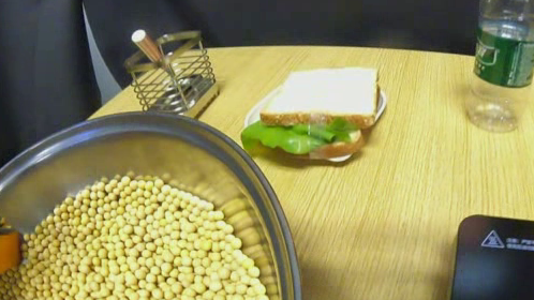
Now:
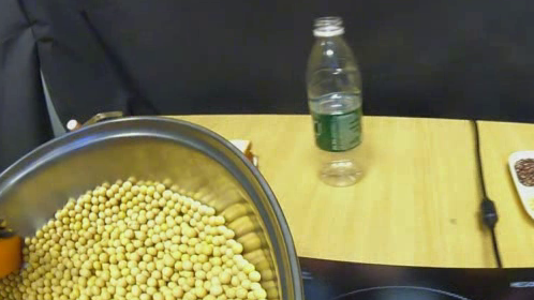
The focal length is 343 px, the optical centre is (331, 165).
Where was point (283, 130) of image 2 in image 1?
[400, 66]
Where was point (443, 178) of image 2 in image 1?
out of view
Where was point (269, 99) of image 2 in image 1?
[369, 33]
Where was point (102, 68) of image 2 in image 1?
[158, 2]
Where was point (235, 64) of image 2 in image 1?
out of view
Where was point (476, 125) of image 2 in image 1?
out of view
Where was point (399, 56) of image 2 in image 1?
hidden
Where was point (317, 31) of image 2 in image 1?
out of view
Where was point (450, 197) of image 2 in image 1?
out of view
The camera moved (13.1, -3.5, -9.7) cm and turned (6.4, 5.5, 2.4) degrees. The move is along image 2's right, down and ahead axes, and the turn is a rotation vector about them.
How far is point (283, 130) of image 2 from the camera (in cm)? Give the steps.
In image 1: (400, 66)
Lens distortion: too large to triangulate
Estimated depth ≈ 58.6 cm
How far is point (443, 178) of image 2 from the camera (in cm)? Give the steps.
In image 1: out of view, so can't triangulate
Estimated depth ≈ 43.6 cm
